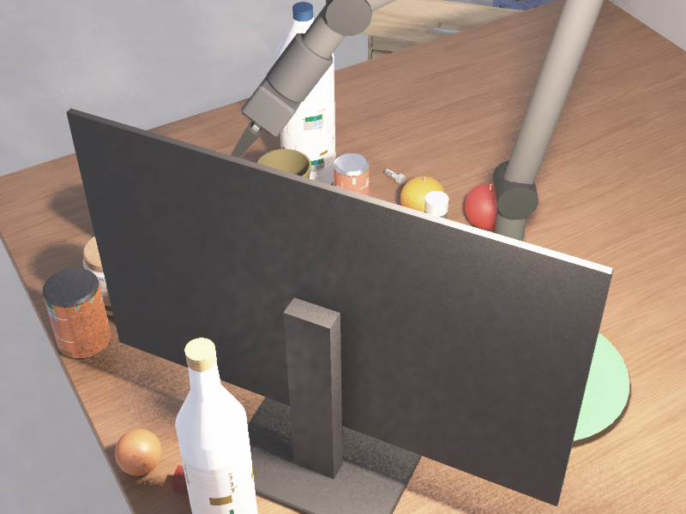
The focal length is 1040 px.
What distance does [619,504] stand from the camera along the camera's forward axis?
1.249 m

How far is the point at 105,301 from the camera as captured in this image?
57.40 inches

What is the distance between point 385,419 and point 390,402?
0.113 feet

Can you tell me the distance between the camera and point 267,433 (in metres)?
1.317

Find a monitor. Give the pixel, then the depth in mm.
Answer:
[345,320], 1105 mm

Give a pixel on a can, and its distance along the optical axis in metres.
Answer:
(77, 313), 1.363 metres

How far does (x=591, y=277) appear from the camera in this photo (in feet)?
3.004

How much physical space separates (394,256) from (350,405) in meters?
0.260

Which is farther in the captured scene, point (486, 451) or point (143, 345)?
point (143, 345)

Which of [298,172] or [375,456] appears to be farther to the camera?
[298,172]

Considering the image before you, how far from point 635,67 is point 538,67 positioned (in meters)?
0.182

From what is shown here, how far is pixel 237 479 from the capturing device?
3.736 ft

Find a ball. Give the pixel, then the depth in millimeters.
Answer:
(138, 451), 1249 millimeters

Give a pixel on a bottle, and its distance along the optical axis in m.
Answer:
(213, 439), 1.082 m

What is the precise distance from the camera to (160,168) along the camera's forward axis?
42.51 inches

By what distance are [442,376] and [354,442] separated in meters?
0.255

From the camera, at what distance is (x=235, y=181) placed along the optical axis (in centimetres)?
104.1

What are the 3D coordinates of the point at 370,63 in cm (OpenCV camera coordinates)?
(5.1, -36.6, 196.3)

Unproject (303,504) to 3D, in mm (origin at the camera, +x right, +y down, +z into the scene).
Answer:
(-48, 296, 1241)

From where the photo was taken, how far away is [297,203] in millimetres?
1022

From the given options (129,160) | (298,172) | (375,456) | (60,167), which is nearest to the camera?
(129,160)
